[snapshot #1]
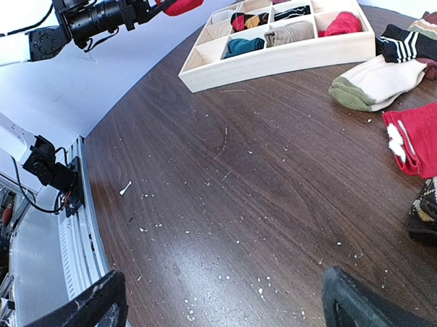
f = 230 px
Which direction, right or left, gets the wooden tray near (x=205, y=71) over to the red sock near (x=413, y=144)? right
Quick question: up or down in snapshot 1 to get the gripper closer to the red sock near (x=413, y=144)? up
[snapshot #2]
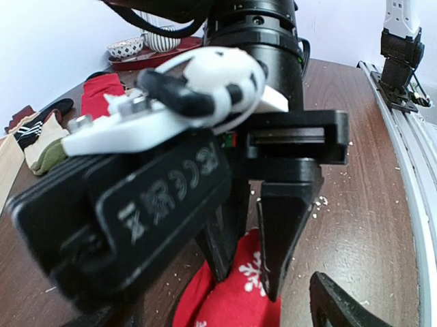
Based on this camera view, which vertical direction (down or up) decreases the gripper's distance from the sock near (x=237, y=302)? down
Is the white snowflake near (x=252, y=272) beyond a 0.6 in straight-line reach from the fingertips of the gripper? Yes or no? yes
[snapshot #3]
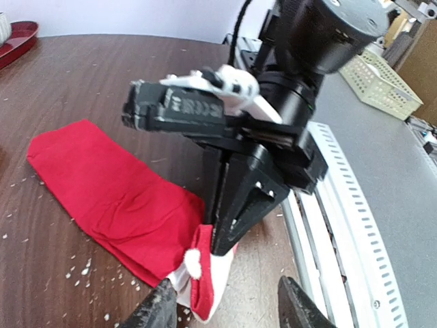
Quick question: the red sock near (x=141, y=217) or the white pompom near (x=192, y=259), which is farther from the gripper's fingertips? red sock
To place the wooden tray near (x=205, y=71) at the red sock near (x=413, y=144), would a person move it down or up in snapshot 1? down
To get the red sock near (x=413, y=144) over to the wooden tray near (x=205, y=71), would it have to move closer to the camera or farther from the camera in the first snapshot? farther
